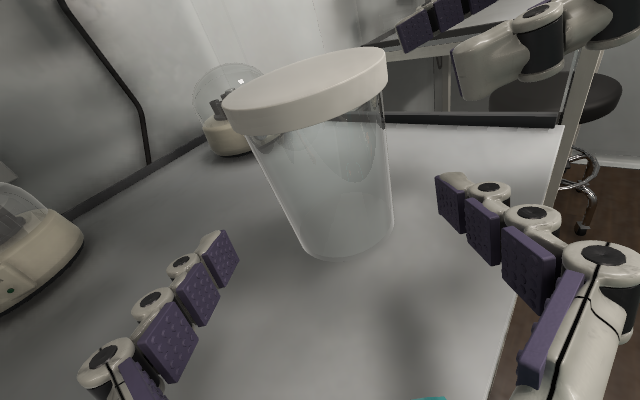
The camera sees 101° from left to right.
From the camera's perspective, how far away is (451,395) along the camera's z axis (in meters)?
0.136

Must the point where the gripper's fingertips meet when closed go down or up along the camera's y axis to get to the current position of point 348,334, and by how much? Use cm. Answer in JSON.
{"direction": "down", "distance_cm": 7.6}

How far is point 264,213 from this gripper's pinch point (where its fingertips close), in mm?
175

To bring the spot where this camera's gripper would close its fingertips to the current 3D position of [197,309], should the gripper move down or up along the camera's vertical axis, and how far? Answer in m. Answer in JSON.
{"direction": "down", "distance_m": 0.035}

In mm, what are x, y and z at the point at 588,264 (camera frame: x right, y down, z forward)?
(66, 16, 66)

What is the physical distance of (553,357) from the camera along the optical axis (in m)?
0.051

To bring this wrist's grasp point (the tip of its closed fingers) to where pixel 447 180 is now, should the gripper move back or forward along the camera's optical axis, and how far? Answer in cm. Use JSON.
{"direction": "back", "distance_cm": 2.1}

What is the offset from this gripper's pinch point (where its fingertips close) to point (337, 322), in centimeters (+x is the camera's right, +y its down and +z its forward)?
(0.6, 7.2, 3.4)

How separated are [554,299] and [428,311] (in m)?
0.123

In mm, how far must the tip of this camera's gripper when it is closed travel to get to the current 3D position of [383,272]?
82

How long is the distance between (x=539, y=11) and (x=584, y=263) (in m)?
0.090

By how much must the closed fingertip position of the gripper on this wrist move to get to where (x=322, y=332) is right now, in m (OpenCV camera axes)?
(-0.004, 0.078, 0.031)

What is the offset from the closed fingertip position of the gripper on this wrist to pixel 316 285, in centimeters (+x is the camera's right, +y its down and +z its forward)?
(-0.8, 5.6, 6.3)

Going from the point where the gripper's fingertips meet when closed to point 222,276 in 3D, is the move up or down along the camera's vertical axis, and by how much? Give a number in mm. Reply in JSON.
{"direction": "down", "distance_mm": 28}

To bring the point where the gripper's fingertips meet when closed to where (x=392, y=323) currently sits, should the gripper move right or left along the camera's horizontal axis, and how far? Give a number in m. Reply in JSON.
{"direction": "right", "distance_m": 0.041}

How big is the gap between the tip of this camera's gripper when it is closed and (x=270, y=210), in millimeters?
174

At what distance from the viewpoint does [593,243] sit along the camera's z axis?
71mm

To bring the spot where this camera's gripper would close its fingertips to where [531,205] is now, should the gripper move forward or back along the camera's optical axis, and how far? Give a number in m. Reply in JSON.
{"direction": "back", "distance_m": 0.057}

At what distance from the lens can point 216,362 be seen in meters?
0.185

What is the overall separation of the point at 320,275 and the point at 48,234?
33.0 centimetres
